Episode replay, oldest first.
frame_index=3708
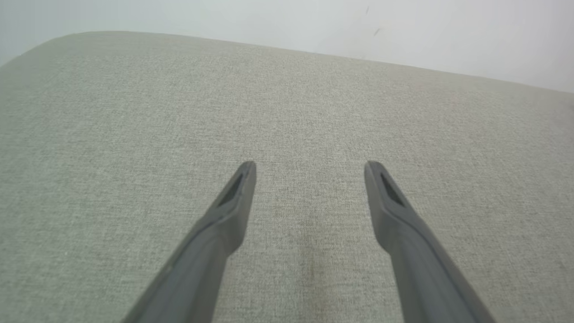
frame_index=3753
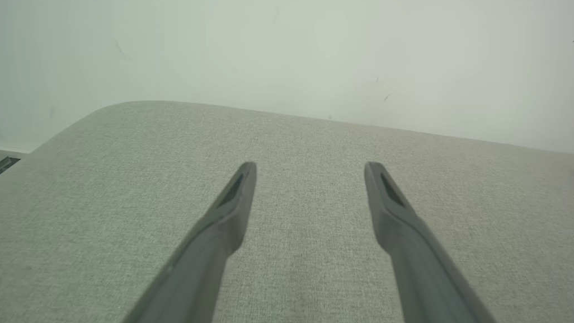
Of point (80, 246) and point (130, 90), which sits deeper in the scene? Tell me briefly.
Probably point (130, 90).
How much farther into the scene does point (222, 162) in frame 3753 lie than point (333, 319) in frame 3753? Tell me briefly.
My estimate is 11.3cm.
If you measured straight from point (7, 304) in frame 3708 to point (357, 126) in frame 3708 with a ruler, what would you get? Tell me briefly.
Somewhere around 23.4cm.
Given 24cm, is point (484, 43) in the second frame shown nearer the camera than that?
No.
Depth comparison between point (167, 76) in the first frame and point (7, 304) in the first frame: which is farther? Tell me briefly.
Probably point (167, 76) in the first frame.
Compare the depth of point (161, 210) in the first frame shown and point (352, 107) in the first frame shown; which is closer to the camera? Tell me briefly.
Should be point (161, 210) in the first frame shown.
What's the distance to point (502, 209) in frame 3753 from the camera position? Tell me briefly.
The depth is 27.1cm.
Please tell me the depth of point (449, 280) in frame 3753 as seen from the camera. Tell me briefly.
I'd say 5.8cm.
